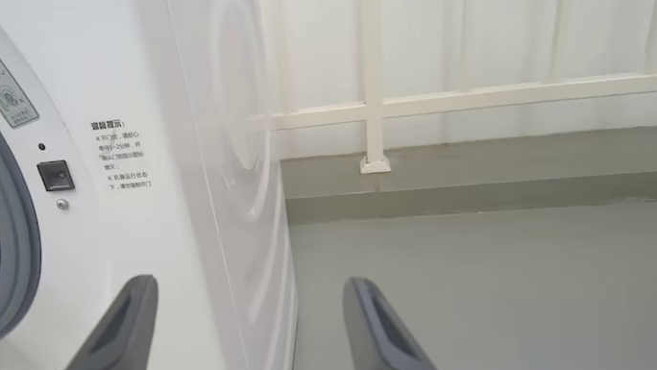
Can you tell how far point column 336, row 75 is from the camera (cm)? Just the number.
109.9
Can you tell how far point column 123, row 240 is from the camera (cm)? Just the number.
29.9
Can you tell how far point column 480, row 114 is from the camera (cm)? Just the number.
121.9
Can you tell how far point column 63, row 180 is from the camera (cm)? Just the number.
29.7
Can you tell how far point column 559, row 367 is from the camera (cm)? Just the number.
69.2
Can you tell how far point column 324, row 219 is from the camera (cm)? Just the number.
109.3
